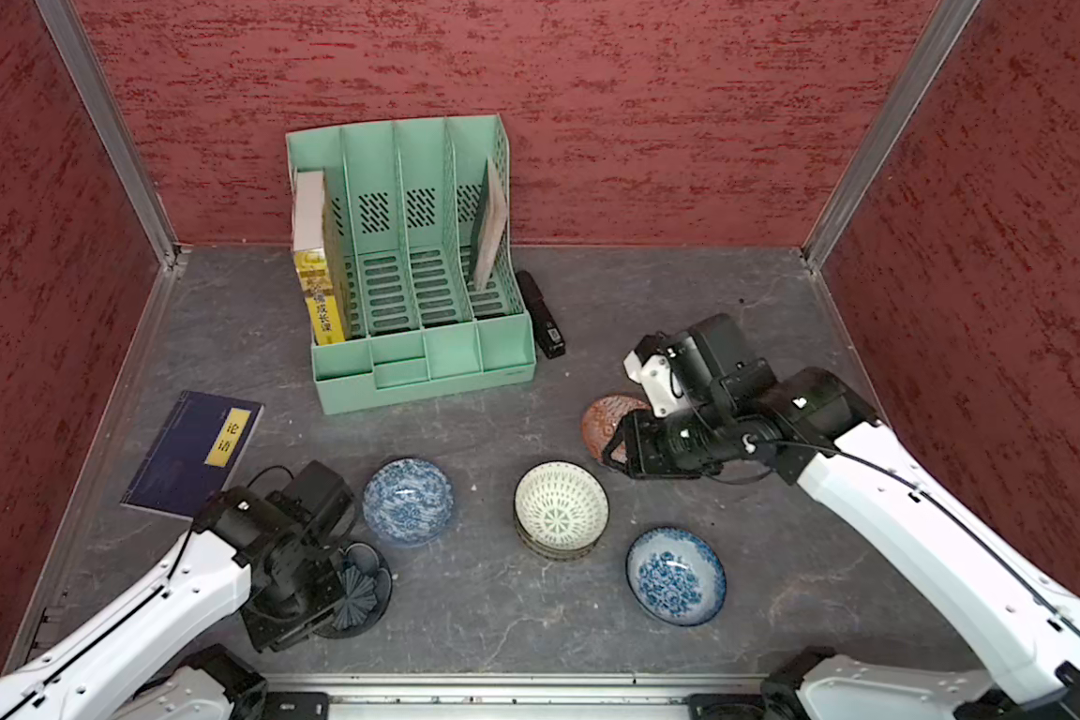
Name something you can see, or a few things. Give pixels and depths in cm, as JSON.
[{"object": "pink striped bowl", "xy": [580, 552], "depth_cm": 82.1}, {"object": "green triangle pattern bowl", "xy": [561, 504], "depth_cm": 88.4}, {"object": "dark flower pattern bowl", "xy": [364, 572], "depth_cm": 84.4}, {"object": "thin pink booklet", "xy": [497, 203], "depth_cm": 104.0}, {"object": "dark blue notebook", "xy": [200, 449], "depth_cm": 96.9}, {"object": "yellow white book", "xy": [308, 188], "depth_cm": 93.3}]
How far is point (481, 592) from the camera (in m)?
0.85
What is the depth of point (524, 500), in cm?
85.9
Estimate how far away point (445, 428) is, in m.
1.00
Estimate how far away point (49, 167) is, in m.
0.92
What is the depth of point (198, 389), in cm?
104.1
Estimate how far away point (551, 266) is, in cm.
121.8
